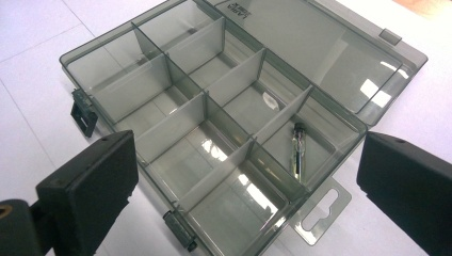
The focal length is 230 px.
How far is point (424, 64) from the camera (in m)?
0.23
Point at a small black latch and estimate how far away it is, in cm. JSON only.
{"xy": [83, 115], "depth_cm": 18.2}
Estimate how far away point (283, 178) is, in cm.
15.2
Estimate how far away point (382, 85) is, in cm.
22.0
